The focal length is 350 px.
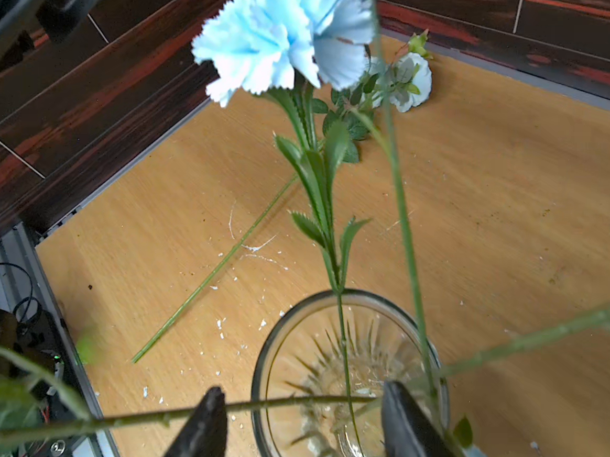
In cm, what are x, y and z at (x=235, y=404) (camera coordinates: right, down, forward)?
(-3.9, 9.1, 20.2)

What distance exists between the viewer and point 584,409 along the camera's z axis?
13.04 inches

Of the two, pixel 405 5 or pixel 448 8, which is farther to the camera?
pixel 405 5

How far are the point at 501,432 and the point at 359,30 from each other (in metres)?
0.35

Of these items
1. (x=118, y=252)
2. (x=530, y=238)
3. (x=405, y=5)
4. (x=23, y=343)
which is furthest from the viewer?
(x=405, y=5)

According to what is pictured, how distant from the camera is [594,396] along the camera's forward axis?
1.096 feet

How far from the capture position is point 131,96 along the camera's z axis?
0.65m

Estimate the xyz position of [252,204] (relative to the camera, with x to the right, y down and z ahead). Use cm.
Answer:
(-7.9, -3.6, 53.0)

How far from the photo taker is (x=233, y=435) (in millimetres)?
386

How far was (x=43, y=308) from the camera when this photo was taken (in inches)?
20.68

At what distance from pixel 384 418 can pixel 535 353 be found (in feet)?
1.13

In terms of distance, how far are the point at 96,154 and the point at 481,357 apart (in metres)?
0.70

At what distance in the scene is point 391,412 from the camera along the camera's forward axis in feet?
0.28

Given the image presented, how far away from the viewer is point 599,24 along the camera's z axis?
1.429ft

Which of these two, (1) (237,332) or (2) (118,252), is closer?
(1) (237,332)

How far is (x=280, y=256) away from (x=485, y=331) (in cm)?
24.9

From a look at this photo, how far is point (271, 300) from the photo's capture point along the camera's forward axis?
447mm
